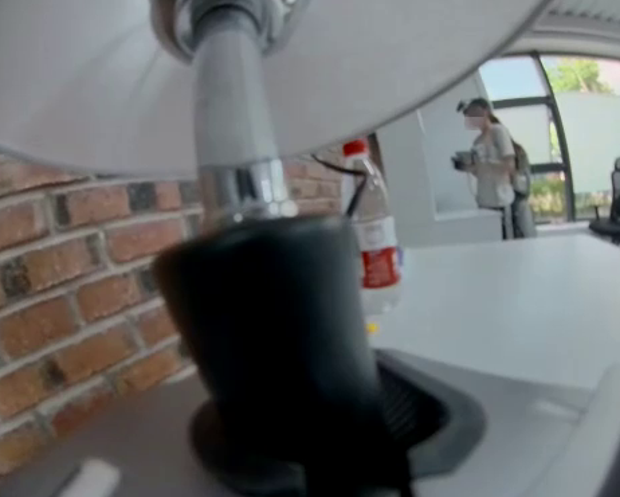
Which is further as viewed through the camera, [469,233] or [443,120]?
[443,120]

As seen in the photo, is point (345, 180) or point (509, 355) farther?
point (345, 180)

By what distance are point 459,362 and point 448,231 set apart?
1053 millimetres

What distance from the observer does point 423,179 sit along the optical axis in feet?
3.18

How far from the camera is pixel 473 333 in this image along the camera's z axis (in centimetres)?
15.8

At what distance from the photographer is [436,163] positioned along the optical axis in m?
2.02

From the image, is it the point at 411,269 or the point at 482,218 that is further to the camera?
the point at 482,218

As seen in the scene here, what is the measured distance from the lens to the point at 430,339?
6.89 inches

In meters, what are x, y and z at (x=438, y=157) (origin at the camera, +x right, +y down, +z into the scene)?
(1.494, -1.092, 1.996)

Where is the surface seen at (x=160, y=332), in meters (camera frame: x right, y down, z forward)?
(-0.216, 0.118, 0.247)

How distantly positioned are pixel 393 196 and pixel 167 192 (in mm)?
1083

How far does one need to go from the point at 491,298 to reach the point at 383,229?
0.17 metres

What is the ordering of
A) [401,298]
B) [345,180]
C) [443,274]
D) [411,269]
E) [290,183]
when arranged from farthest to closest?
[290,183], [411,269], [443,274], [401,298], [345,180]

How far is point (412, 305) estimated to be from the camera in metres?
0.25

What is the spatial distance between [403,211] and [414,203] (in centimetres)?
7.6

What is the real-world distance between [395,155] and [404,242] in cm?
50.8

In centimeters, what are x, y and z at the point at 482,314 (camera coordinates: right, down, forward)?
(19.6, 7.8, 17.8)

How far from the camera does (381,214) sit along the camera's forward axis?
0.23 m

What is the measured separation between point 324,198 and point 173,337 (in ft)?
1.73

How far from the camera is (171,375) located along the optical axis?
245 mm

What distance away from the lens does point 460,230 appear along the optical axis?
0.92 m

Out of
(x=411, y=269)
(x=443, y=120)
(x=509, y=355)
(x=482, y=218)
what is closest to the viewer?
(x=509, y=355)

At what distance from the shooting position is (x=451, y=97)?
5.673 feet
